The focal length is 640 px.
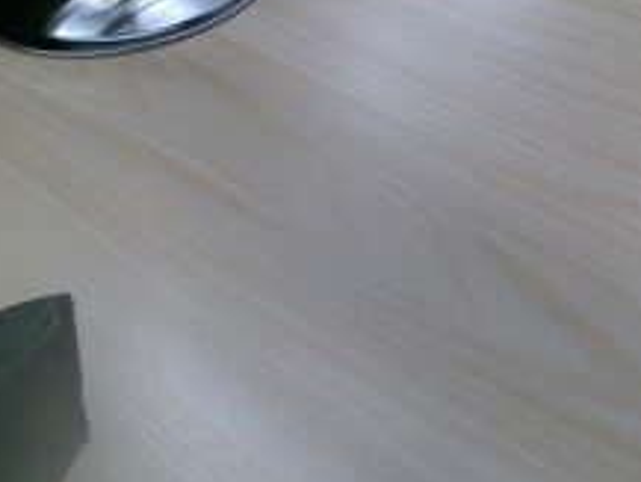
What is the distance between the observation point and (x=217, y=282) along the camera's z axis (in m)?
0.189

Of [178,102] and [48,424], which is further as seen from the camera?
[178,102]

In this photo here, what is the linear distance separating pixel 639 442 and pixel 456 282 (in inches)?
2.44

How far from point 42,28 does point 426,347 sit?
22.4cm

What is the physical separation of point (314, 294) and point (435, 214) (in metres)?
0.048

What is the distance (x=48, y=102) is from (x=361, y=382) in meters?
0.174

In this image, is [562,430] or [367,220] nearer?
[562,430]

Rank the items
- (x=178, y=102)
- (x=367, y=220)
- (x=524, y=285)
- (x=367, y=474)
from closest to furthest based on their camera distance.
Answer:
(x=367, y=474), (x=524, y=285), (x=367, y=220), (x=178, y=102)

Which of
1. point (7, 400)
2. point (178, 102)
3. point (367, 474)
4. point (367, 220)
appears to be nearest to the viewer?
point (7, 400)

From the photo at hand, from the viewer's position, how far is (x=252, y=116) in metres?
0.241

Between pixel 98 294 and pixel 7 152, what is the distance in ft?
0.271

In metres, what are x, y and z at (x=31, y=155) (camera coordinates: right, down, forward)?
(-0.105, -0.031, 0.233)

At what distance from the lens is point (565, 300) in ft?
0.585

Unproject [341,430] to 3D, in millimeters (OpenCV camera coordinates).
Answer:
(5, 47, 156)

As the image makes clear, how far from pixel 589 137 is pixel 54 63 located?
213 millimetres

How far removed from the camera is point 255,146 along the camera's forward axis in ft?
0.753

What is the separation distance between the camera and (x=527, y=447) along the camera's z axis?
150 millimetres

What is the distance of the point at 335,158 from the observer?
223mm

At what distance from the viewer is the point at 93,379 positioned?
16.9 cm

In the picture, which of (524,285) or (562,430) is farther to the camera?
(524,285)

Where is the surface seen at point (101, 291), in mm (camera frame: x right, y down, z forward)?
(-65, 15, 189)

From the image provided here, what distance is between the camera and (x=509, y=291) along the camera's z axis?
181 millimetres

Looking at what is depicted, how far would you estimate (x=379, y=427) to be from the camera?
156mm
